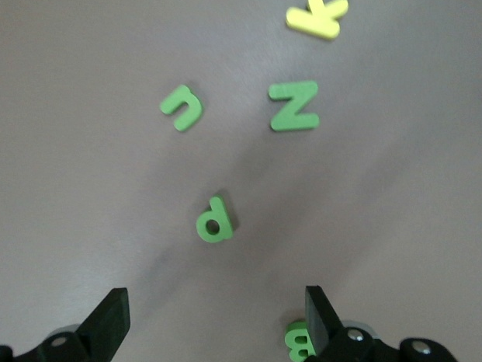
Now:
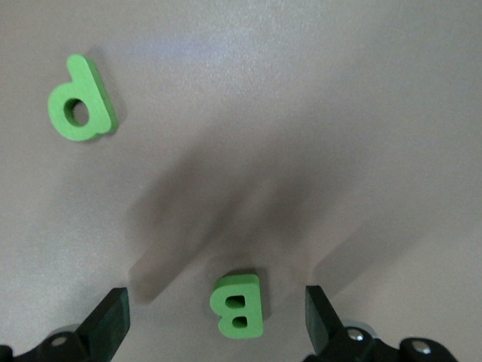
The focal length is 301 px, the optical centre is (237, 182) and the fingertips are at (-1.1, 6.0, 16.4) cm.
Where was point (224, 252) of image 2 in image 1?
[294, 307]
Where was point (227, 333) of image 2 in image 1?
[295, 360]
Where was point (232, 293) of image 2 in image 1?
[299, 334]
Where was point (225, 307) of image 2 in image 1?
[294, 343]
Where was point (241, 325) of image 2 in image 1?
[304, 354]
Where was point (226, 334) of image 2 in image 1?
[294, 360]
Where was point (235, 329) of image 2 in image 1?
[300, 357]
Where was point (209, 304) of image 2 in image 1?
[284, 341]
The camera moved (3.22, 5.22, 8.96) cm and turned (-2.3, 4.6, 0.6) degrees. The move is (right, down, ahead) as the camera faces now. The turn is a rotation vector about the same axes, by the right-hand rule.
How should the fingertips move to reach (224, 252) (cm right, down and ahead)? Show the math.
Match in image 1: (294, 307)
Lens distortion: small
With the camera's turn undone = (294, 307) rotated by (2.3, -4.6, -0.6) degrees = (270, 291)
Disparity in x = 270 - 224 = 46 px
Pixels from centre = 270 - 237 = 33 px
Depth = (focal length * move right - pixels from centre * move ahead) / disparity = (301 * 3.22 - 33 * 8.96) / 46 = (969.22 - 295.68) / 46 = 673.54 / 46 = 14.6 cm
Right of the camera = (x - centre x) * depth / focal length = (224 - 237) * 14.6 / 301 = -0.6 cm
Down from the camera = (y - centre y) * depth / focal length = (252 - 182) * 14.6 / 301 = 3.4 cm
From the fingertips = (right, down, depth) - fingertips = (-0.6, 3.4, 14.6) - (-1.1, 6.0, 16.4) = (0.5, -2.6, -1.8) cm
Between the fingers? no
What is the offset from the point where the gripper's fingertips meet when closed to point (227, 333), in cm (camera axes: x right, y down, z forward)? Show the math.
Match in image 1: (295, 360)
Lens distortion: small
With the camera's turn undone = (295, 360) rotated by (2.3, -4.6, -0.6) degrees = (271, 342)
Disparity in x = 271 - 227 = 44 px
Pixels from centre = 271 - 237 = 34 px
Depth = (focal length * move right - pixels from centre * move ahead) / disparity = (301 * 3.22 - 34 * 8.96) / 44 = (969.22 - 304.64) / 44 = 664.58 / 44 = 15.1 cm
Right of the camera = (x - centre x) * depth / focal length = (227 - 237) * 15.1 / 301 = -0.5 cm
Down from the camera = (y - centre y) * depth / focal length = (333 - 182) * 15.1 / 301 = 7.6 cm
From the fingertips = (right, down, depth) - fingertips = (-0.5, 7.6, 15.1) - (-1.1, 6.0, 16.4) = (0.6, 1.6, -1.3) cm
Between the fingers? maybe
